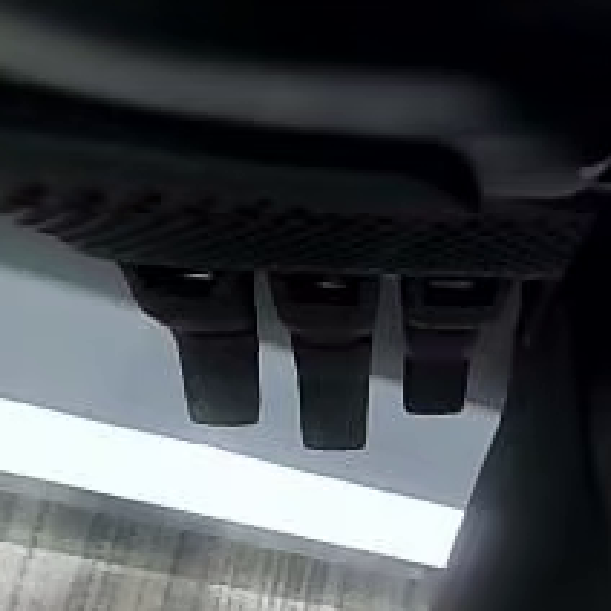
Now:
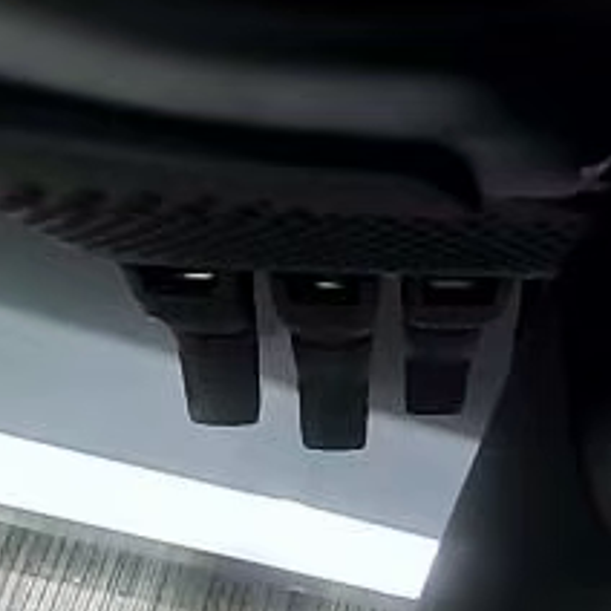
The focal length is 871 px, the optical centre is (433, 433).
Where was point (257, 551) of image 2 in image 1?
[140, 489]
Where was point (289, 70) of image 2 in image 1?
on the gripper
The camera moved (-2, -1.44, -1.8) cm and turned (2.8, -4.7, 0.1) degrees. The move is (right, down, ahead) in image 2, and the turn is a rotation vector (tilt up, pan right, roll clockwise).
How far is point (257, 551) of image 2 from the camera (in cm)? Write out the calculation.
Match in image 1: (140, 489)
Lens distortion: small
With the camera's turn undone = (140, 489) rotated by (-2.8, 4.7, -0.1) degrees = (217, 531)
Shift in x = 217 − 257 = -40 px
Pixels from centre = 217 − 433 = -216 px
Depth = (focal length × move right − pixels from centre × move ahead) / shift = (871 × (-2) − (-216) × (-1.8)) / (-40) = (-1742 − 388.8) / (-40) = -2130.8 / (-40) = 53.3 cm
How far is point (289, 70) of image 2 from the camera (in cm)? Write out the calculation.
Match in image 1: it moves with the camera, so can't triangulate
Depth ≈ 5.3 cm
